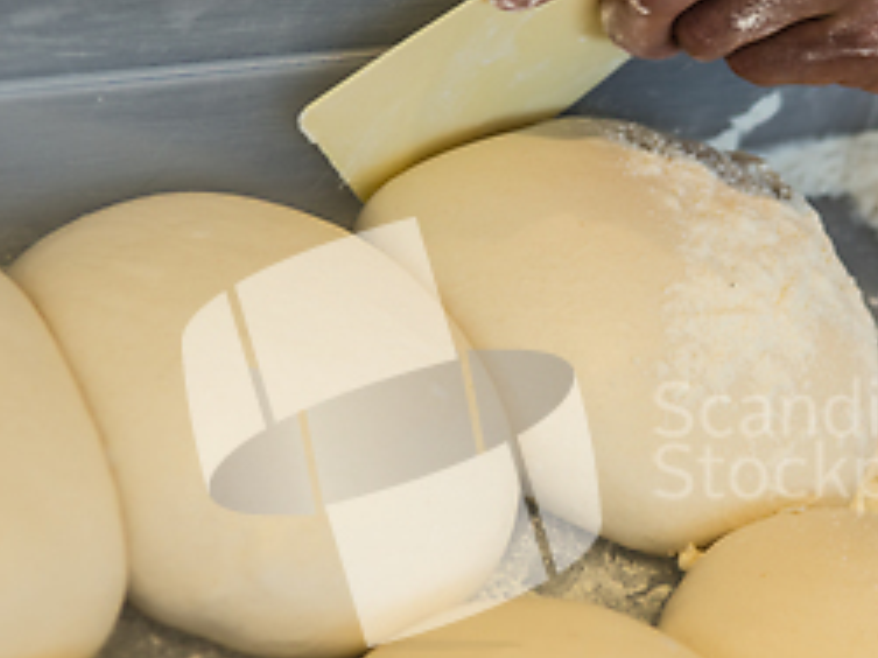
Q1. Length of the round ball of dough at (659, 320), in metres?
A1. 0.150

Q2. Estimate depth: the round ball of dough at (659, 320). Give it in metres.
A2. 0.441

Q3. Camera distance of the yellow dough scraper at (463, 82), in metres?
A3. 0.452

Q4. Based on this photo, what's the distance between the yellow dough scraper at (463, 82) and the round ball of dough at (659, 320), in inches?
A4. 3.5

